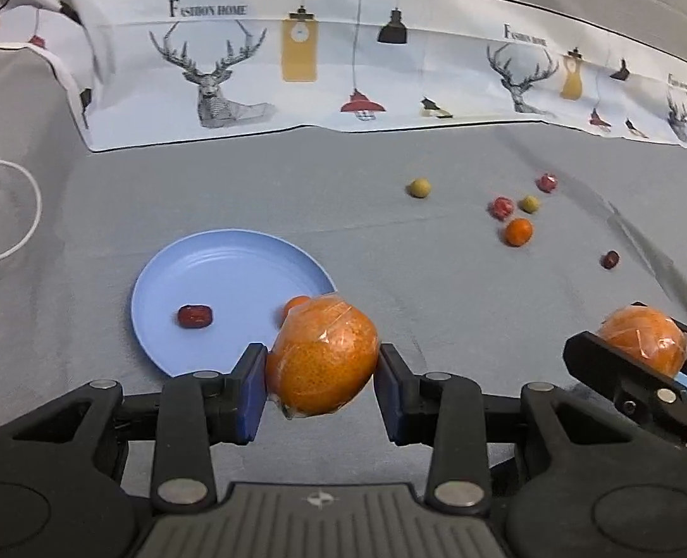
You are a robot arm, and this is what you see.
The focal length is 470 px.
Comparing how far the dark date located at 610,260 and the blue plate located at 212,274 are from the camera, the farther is the dark date.
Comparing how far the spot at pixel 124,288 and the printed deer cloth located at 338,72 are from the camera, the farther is the printed deer cloth located at 338,72.
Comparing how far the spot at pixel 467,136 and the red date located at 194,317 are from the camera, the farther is the spot at pixel 467,136.
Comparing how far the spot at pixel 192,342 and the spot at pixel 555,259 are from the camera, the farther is the spot at pixel 555,259.
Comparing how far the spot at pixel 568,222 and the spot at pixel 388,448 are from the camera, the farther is the spot at pixel 568,222.
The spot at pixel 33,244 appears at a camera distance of 36 centimeters.
